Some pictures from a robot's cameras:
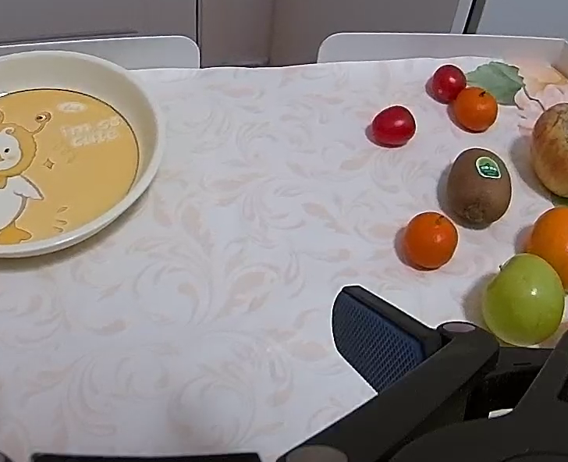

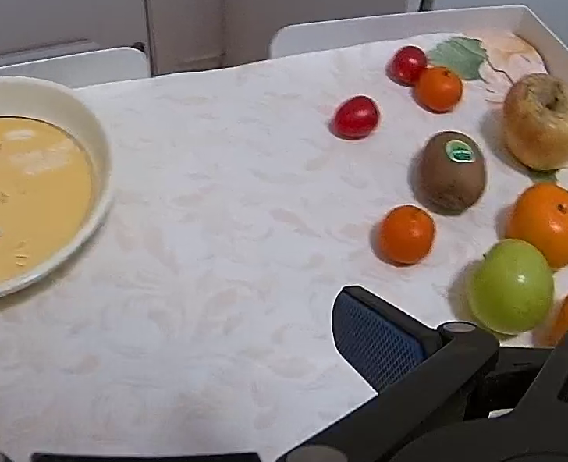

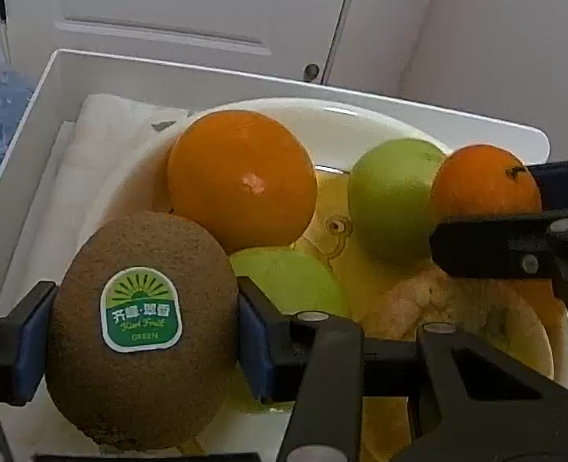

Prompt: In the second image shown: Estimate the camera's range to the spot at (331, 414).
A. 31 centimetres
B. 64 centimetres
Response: A

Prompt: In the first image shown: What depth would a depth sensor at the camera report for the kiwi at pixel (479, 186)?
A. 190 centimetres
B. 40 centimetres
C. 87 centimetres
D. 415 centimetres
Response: B

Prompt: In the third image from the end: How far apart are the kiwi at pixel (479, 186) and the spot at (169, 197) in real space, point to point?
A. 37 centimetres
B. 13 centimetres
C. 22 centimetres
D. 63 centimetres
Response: C

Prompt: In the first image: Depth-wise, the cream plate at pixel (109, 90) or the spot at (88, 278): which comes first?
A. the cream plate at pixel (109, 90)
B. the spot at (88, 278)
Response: B

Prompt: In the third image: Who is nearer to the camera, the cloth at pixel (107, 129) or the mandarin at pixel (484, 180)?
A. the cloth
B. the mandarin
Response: B

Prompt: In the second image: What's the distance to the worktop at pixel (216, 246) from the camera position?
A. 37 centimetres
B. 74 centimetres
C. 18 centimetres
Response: A

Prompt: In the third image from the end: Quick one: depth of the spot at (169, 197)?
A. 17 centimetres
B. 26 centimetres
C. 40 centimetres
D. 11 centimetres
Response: C

